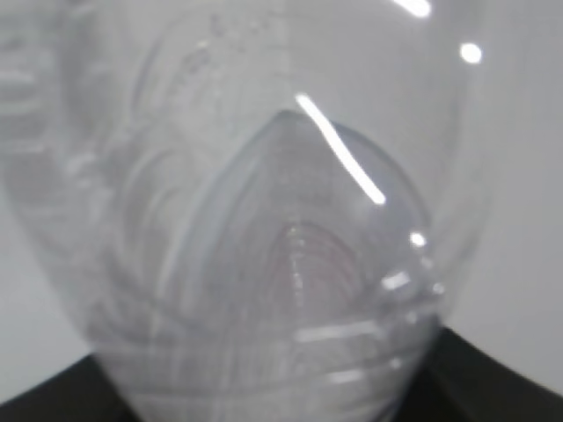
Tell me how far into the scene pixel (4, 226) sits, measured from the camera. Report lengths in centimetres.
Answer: Approximately 27.3 cm.
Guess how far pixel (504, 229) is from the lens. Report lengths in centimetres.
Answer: Approximately 30.8 cm.
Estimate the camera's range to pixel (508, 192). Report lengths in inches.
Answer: Approximately 12.5 in.
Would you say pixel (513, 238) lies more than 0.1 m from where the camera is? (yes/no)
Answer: Yes.
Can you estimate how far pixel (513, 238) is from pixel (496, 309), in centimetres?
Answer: Approximately 5.2 cm.
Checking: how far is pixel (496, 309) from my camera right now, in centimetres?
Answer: Approximately 29.5 cm.
